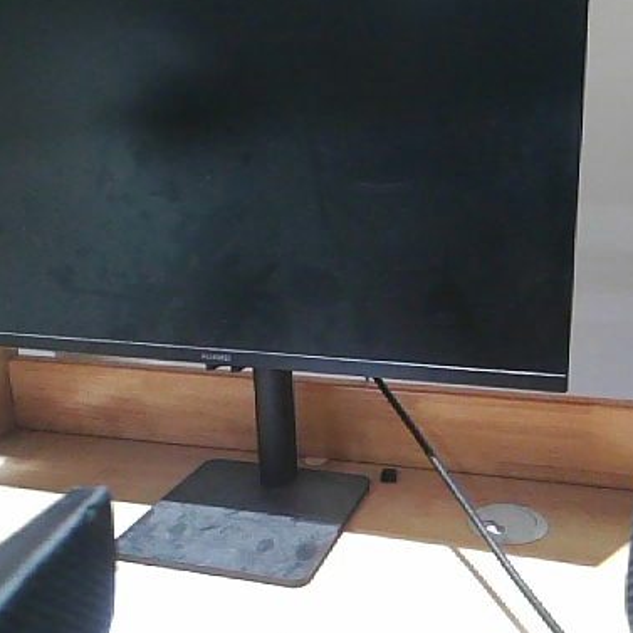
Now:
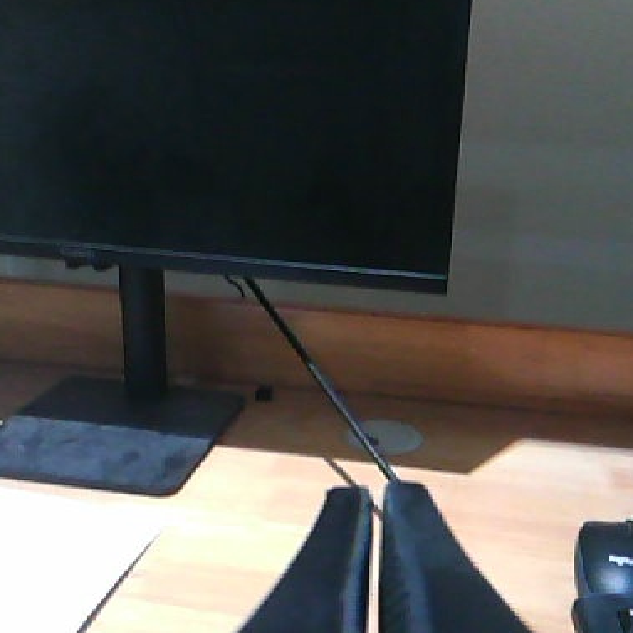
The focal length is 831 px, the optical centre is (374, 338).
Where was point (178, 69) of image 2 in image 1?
[304, 188]
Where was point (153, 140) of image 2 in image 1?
[282, 252]
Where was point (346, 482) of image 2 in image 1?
[472, 573]
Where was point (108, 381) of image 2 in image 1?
[244, 464]
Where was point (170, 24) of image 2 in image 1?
[296, 148]
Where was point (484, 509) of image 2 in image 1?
[617, 609]
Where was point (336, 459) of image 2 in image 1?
[461, 547]
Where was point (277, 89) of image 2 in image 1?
[396, 202]
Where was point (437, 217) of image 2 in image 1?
[554, 318]
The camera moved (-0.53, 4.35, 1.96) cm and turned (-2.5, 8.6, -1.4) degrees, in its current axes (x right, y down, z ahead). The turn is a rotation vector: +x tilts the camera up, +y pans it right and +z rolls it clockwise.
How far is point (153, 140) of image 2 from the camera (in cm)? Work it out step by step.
Same point in image 1: (282, 252)
Lens distortion: small
Corrected for the turn = (282, 252) rotated by (2.5, -8.6, 1.4) degrees = (154, 208)
Shift in y = 208 - 140 = 68 px
Pixels from centre = 208 - 338 = -130 px
Depth = (focal length · move down - pixels from centre · move ahead) / shift = (831 · 4.35 - (-130) · 1.96) / 68 = (3614.85 - (-254.8)) / 68 = 3869.65 / 68 = 56.9 cm
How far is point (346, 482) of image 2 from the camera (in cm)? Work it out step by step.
Same point in image 1: (472, 573)
Lens distortion: small
Corrected for the turn = (472, 573) rotated by (2.5, -8.6, 1.4) degrees = (341, 534)
Shift in y = 534 - 482 = 52 px
Pixels from centre = 534 - 338 = 196 px
Depth = (focal length · move down - pixels from centre · move ahead) / shift = (831 · 4.35 - 196 · 1.96) / 52 = (3614.85 - 384.16) / 52 = 3230.69 / 52 = 62.1 cm
